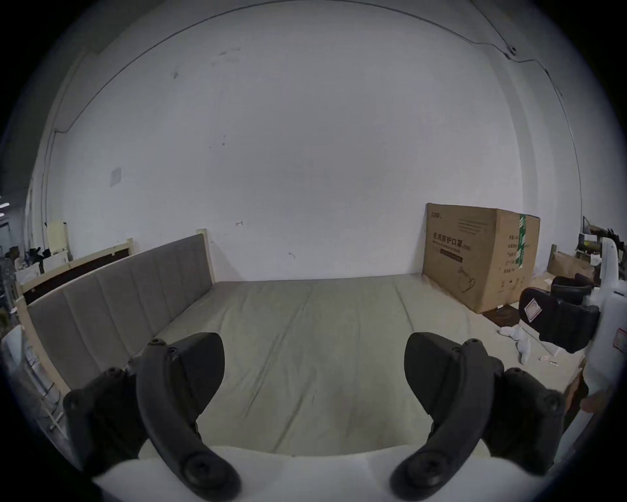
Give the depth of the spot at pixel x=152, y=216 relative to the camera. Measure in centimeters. 109.1 cm
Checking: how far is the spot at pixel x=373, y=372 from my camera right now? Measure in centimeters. 45.6 cm
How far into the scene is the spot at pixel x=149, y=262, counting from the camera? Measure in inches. 23.9 in
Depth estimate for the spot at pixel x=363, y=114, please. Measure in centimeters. 94.5 cm
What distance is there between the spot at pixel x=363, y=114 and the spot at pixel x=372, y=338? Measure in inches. 48.7 in
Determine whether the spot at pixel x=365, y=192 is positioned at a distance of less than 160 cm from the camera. yes
